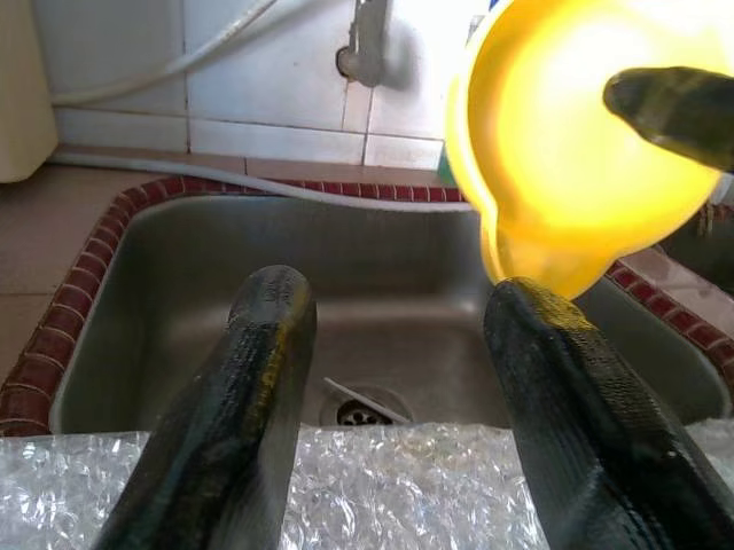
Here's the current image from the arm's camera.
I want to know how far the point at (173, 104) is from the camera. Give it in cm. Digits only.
46.6
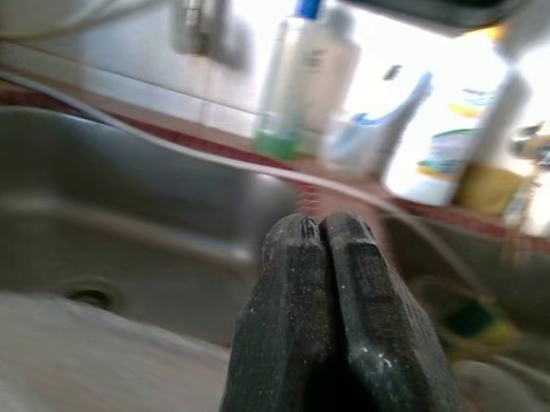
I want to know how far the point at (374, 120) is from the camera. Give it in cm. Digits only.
47.4
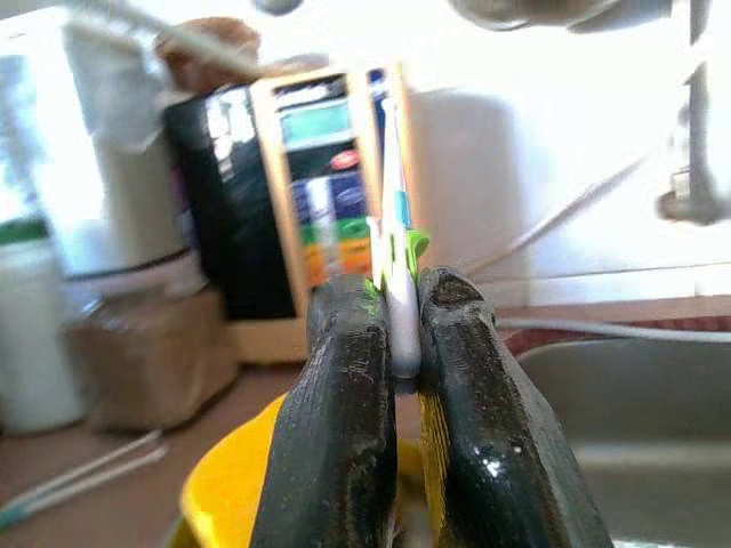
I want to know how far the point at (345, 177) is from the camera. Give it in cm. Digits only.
42.4
